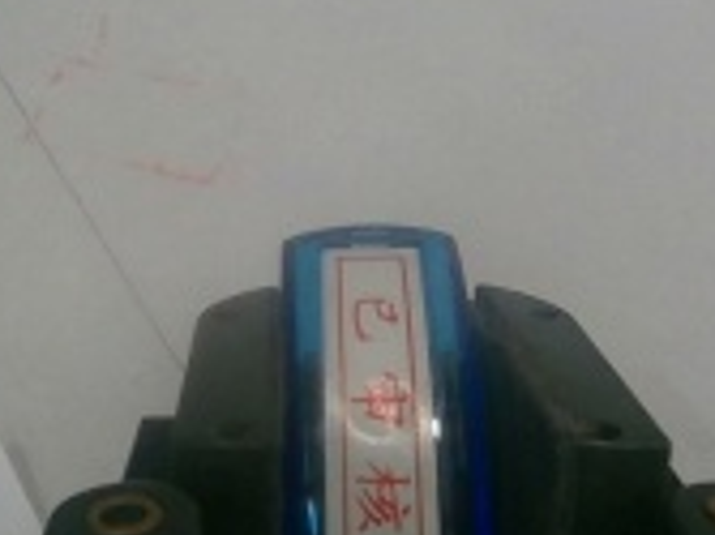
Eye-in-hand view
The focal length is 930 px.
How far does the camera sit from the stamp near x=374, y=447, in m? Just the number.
0.082
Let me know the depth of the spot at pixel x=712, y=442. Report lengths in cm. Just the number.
15.6
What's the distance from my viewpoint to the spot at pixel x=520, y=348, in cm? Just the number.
8.7
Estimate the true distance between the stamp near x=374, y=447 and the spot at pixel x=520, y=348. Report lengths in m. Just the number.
0.017
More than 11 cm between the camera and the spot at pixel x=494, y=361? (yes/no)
no
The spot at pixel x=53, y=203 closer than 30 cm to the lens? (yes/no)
yes
